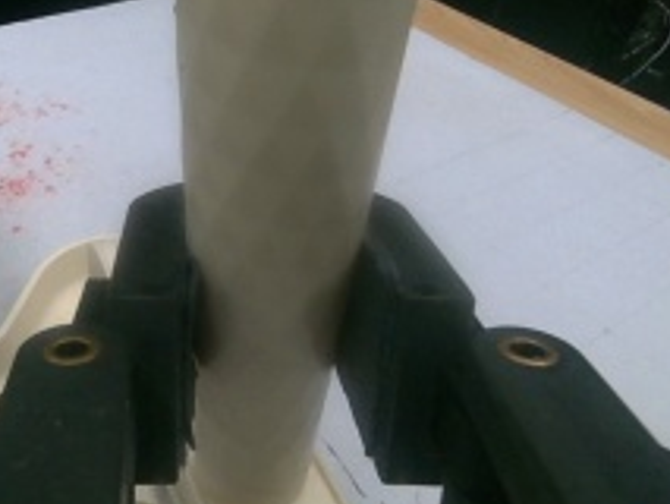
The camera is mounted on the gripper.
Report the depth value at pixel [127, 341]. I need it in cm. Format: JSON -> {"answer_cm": 7.4}
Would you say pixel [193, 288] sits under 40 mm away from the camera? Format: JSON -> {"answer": false}
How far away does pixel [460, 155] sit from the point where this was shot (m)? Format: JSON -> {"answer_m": 0.396}
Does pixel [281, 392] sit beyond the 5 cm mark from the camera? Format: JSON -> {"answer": true}
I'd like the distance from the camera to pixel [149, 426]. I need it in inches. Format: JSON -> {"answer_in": 3.1}
